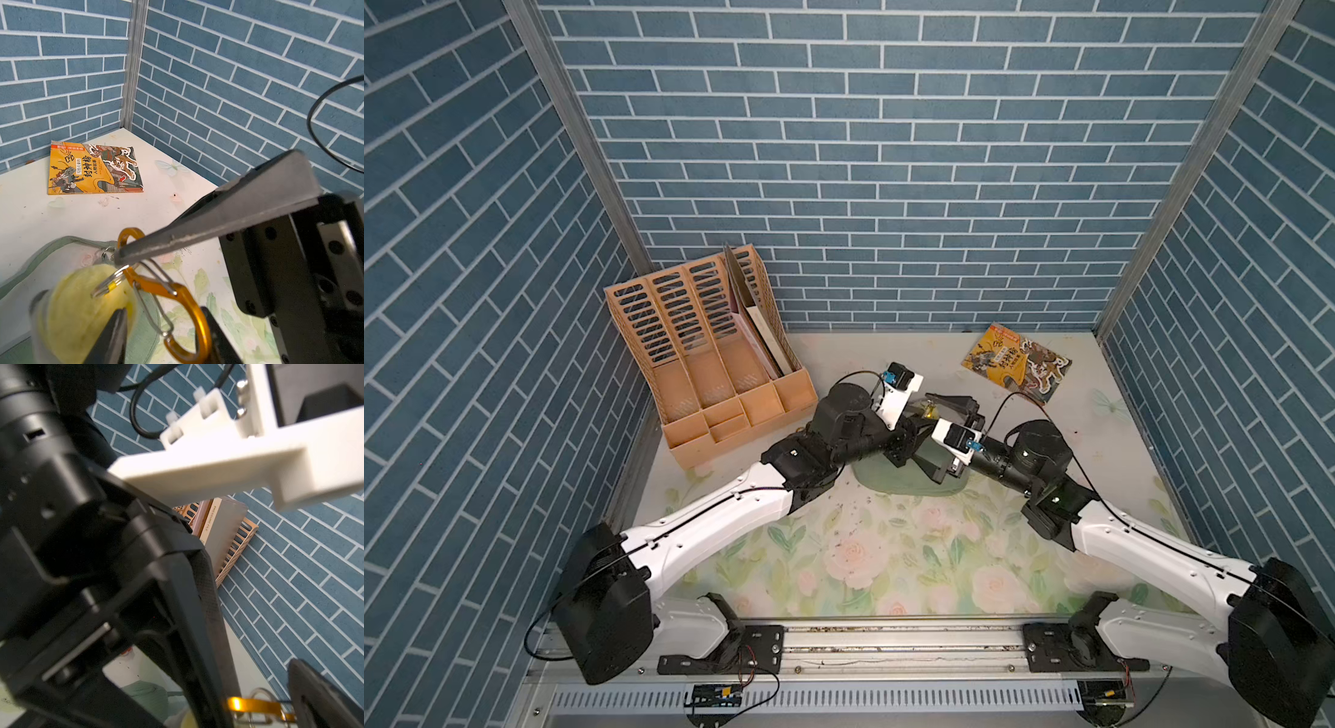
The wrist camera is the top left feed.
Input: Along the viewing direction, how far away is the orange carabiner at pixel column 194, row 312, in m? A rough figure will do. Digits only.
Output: 0.08
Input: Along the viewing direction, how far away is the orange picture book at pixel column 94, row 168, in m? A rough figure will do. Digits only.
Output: 0.54
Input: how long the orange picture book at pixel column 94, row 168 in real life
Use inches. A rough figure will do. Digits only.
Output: 9
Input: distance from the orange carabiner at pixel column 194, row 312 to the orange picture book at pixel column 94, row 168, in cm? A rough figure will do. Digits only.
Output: 51
